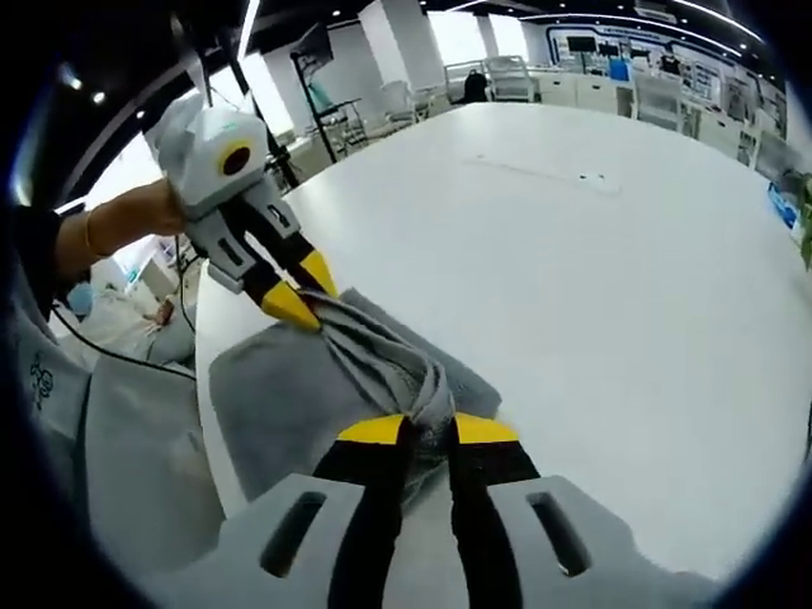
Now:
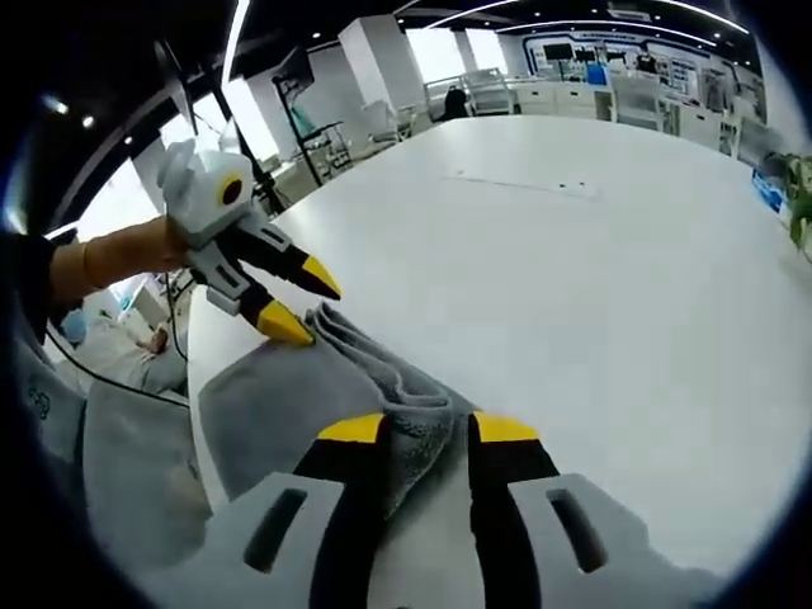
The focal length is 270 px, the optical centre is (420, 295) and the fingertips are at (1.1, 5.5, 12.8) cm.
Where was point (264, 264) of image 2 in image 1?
[269, 243]
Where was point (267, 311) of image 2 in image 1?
[272, 293]
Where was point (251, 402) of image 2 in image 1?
[261, 385]
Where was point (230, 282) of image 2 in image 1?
[233, 259]
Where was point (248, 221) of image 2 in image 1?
[256, 192]
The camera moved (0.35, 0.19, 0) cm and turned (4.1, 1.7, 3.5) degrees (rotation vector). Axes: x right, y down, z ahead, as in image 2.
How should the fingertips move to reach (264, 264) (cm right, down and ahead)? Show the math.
In image 1: (269, 243)
Lens distortion: too large to triangulate
Estimated depth ≈ 22.8 cm
Right of the camera ≈ -15.0 cm
Down from the camera ≈ -3.0 cm
From the fingertips = (right, down, depth) - fingertips = (-15.0, -3.0, 22.8) - (1.1, 5.5, 12.8) = (-16.1, -8.5, 10.0) cm
Would the fingertips close on that exact spot? no
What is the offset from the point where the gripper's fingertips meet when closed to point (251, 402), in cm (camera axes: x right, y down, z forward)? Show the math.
In image 1: (261, 385)
Lens distortion: too large to triangulate
Estimated depth ≈ 15.9 cm
Right of the camera ≈ -12.4 cm
Down from the camera ≈ 7.9 cm
From the fingertips = (right, down, depth) - fingertips = (-12.4, 7.9, 15.9) - (1.1, 5.5, 12.8) = (-13.5, 2.4, 3.1) cm
Would the fingertips close on that exact spot? no
